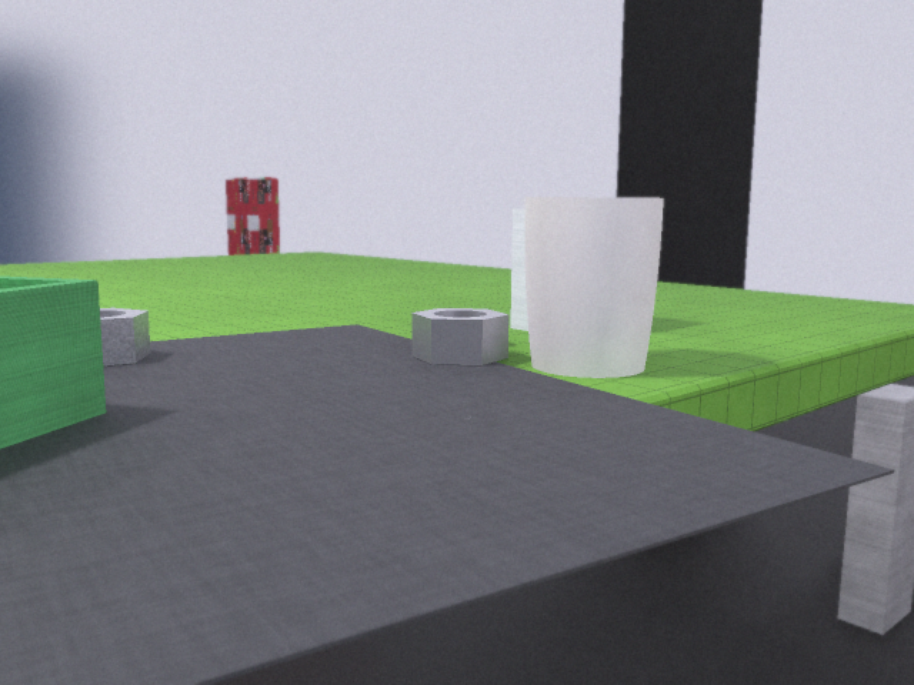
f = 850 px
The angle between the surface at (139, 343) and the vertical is 0 degrees.
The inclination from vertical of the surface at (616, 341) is 6 degrees.
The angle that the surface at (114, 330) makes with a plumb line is 0 degrees.
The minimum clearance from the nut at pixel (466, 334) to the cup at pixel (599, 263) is 1.0 cm.
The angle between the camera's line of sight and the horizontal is 10 degrees.
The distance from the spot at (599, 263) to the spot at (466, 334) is 6.7 cm.
